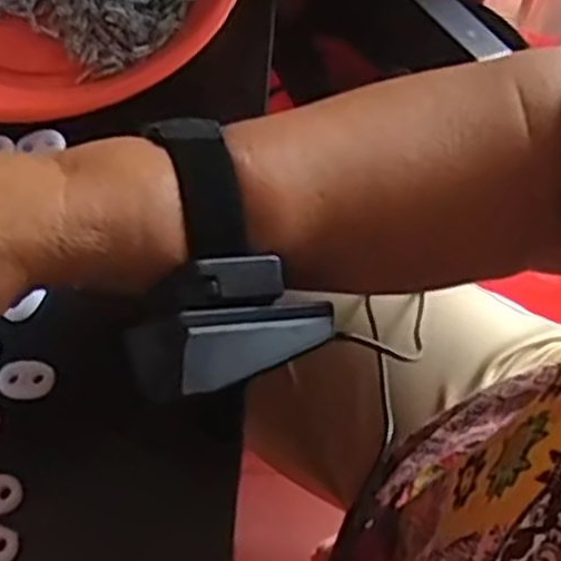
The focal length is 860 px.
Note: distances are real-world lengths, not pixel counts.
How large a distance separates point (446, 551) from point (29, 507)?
0.156 meters

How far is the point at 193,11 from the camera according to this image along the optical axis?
413 millimetres

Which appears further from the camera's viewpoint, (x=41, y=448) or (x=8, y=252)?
(x=41, y=448)

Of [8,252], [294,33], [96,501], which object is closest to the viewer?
[8,252]

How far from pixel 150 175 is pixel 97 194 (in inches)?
0.75

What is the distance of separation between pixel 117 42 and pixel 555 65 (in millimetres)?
206

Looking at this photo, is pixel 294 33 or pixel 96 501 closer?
pixel 96 501

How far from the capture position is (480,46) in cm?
71.0

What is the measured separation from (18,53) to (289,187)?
19.6 cm

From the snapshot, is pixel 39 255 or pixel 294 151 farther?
pixel 294 151

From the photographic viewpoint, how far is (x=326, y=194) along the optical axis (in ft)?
0.976

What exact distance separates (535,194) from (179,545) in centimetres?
18.7

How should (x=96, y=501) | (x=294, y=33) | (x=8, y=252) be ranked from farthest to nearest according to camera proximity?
(x=294, y=33) → (x=96, y=501) → (x=8, y=252)

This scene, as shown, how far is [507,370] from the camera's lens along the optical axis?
1.704ft

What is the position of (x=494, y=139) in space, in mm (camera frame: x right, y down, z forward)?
(76, -50, 310)

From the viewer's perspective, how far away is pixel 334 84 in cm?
78.1

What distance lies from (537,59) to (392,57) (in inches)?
16.96

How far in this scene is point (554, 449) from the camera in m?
0.234

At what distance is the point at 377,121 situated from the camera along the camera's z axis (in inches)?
12.16

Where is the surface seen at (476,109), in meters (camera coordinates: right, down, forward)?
(0.071, -0.061, 0.314)

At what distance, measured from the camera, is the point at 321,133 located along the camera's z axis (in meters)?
0.303

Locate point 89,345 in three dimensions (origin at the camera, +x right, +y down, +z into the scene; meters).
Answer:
(-0.078, 0.027, 0.351)

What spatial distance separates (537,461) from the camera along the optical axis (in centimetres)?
23.8
